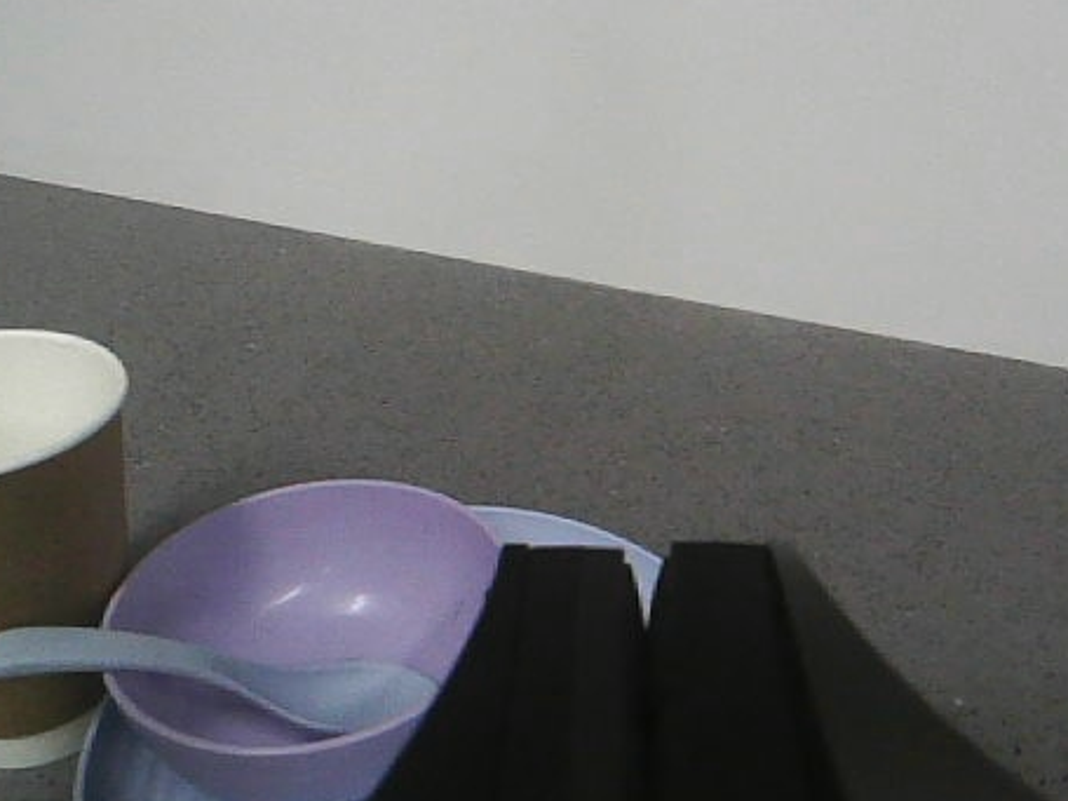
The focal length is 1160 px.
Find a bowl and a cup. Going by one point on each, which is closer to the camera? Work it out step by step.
Bowl: at (346, 567), depth ≈ 45.1 cm
Cup: at (12, 527), depth ≈ 35.1 cm
Comparison: 35.1 < 45.1
Closer: cup
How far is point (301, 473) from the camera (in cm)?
55.4
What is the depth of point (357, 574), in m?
0.451
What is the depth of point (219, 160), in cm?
80.3
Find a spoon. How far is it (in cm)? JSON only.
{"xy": [346, 696], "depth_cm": 41.8}
